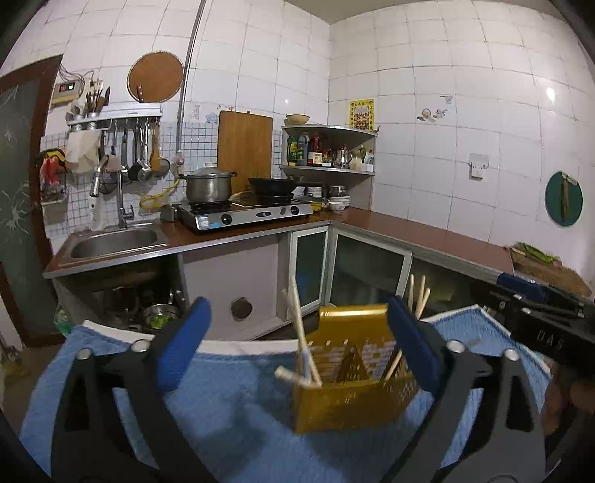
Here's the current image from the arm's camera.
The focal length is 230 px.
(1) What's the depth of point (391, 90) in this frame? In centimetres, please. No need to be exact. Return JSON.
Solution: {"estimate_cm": 143}
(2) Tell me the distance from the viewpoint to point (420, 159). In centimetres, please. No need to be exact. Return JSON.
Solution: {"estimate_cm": 141}
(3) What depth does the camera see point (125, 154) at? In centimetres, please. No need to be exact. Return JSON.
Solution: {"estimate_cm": 94}
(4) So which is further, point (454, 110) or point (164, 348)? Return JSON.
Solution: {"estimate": "point (454, 110)"}
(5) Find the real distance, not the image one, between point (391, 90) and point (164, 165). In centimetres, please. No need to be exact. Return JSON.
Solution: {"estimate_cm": 170}
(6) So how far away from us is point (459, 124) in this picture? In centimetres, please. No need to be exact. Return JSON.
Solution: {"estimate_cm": 112}
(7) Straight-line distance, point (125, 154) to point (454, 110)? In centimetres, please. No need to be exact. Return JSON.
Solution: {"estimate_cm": 207}
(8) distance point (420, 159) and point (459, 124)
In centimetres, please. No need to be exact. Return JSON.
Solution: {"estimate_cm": 41}
